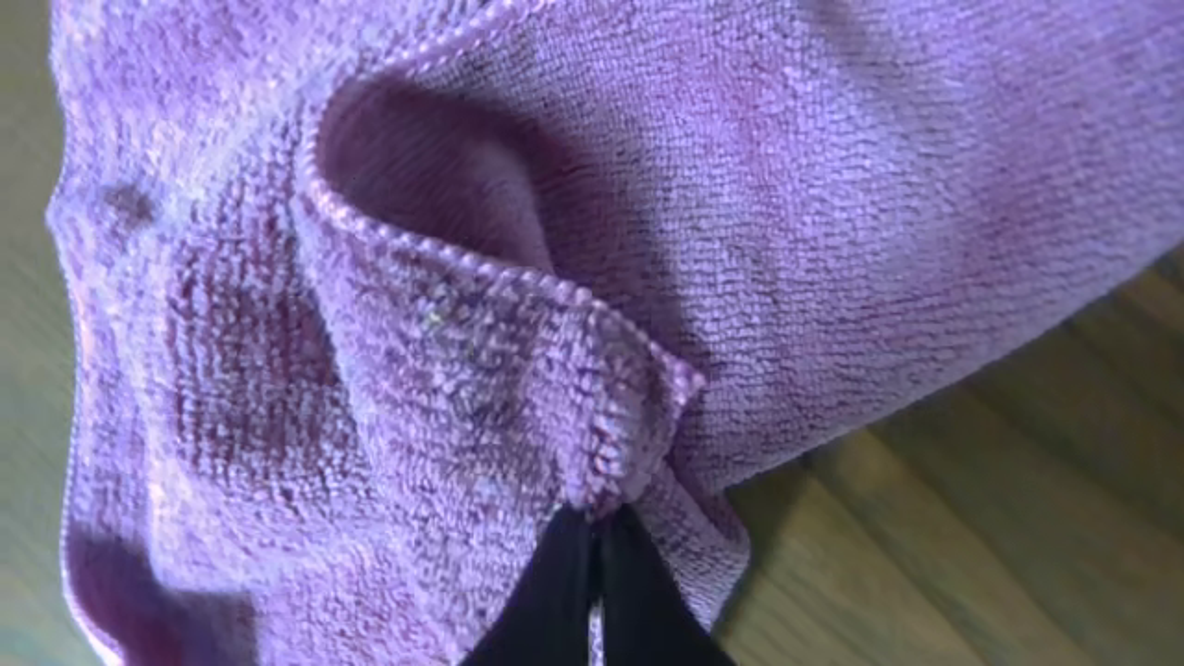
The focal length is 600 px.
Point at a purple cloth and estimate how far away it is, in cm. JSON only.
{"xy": [659, 239], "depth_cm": 11.1}
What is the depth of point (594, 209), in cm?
11.3
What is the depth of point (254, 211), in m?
0.113
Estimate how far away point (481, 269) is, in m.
0.099
